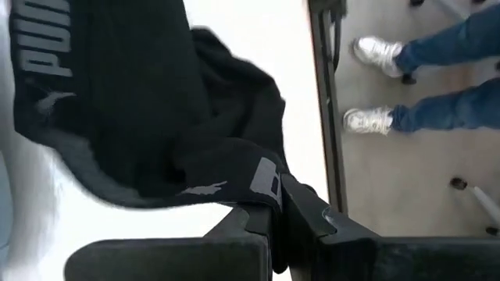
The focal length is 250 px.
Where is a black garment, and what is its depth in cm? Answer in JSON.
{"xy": [155, 112], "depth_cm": 20.3}
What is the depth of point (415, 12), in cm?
118.2
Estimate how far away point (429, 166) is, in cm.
123.8
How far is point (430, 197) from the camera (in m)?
1.251
